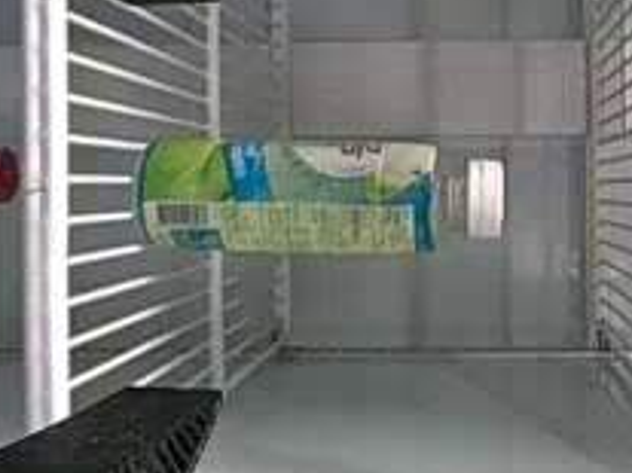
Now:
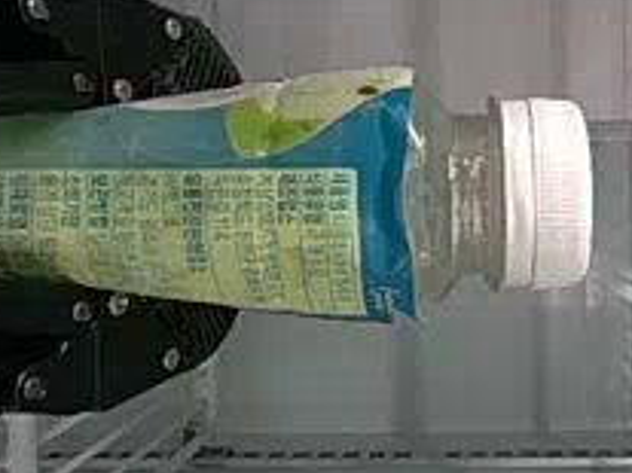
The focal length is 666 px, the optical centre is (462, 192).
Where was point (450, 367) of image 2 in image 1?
[445, 299]
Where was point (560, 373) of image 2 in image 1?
[520, 303]
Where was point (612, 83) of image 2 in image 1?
[554, 109]
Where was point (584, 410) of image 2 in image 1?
[536, 328]
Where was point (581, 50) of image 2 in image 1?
[534, 86]
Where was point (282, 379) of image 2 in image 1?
[332, 307]
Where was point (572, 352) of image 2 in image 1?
[528, 289]
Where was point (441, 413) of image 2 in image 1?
[439, 330]
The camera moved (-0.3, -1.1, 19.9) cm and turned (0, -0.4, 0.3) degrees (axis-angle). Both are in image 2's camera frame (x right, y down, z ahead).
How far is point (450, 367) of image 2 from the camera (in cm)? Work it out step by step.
In image 1: (445, 299)
Lens distortion: small
With the camera's turn undone = (445, 299) rotated by (0, 0.4, -0.3) degrees = (450, 299)
Parallax in y = 299 - 367 = -68 px
Pixels from centre = 299 - 192 = 107 px
Depth = (focal length * move down - pixels from centre * move ahead) / parallax = (666 * (-1.1) - 107 * 19.9) / (-68) = (-732.6 - 2129.3) / (-68) = -2861.9 / (-68) = 42.1 cm
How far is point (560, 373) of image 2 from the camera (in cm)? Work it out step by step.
In image 1: (520, 303)
Lens distortion: small
With the camera's turn undone = (520, 303) rotated by (0, 0.4, -0.3) degrees = (525, 303)
Parallax in y = 303 - 373 = -70 px
Pixels from centre = 303 - 192 = 111 px
Depth = (focal length * move down - pixels from centre * move ahead) / parallax = (666 * (-1.1) - 111 * 19.9) / (-70) = (-732.6 - 2208.9) / (-70) = -2941.5 / (-70) = 42.0 cm
